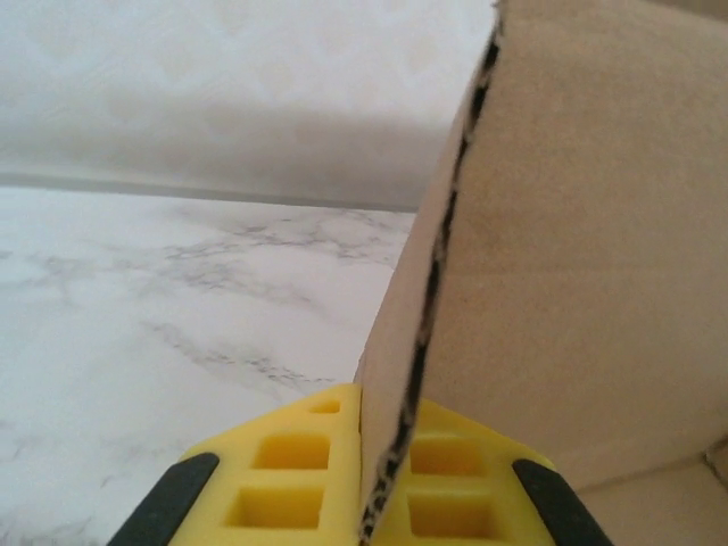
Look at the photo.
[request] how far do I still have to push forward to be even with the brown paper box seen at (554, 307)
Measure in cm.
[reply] About 6.0 cm
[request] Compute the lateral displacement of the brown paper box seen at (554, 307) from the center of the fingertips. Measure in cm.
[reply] Right: 6.4 cm
